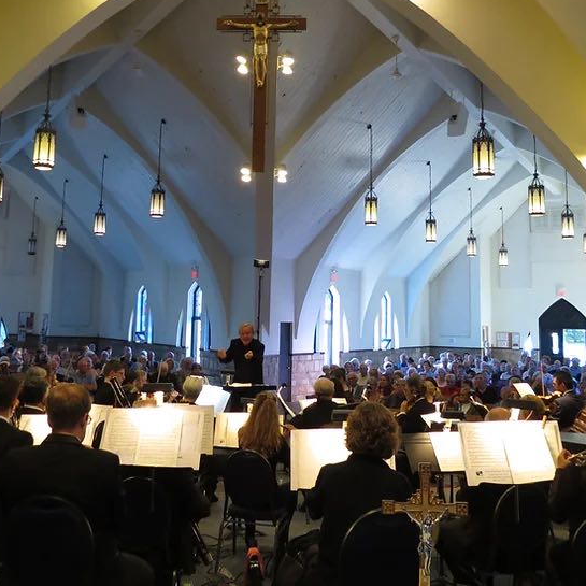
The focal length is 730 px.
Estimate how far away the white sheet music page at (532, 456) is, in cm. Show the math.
Opposite edges: (528, 421), (528, 483)
True size ≈ 34.0 cm
Apparent size = 483 - 421 = 62 px
Distance = focal length * true size / apparent size = 730 * 34.0 / 62 = 400.3 cm
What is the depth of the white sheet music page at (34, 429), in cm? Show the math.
Opposite edges: (19, 428), (50, 428)
True size ≈ 21.4 cm
Apparent size = 50 - 19 = 31 px
Distance = focal length * true size / apparent size = 730 * 21.4 / 31 = 503.9 cm
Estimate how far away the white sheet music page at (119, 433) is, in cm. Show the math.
Opposite edges: (133, 408), (121, 464)
True size ≈ 34.2 cm
Apparent size = sqrt((133 - 121)^2 + (464 - 408)^2) = 57 px
Distance = focal length * true size / apparent size = 730 * 34.2 / 57 = 438.0 cm
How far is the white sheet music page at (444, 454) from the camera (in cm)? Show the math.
Opposite edges: (446, 430), (446, 473)
True size ≈ 26.3 cm
Apparent size = 473 - 430 = 43 px
Distance = focal length * true size / apparent size = 730 * 26.3 / 43 = 446.5 cm
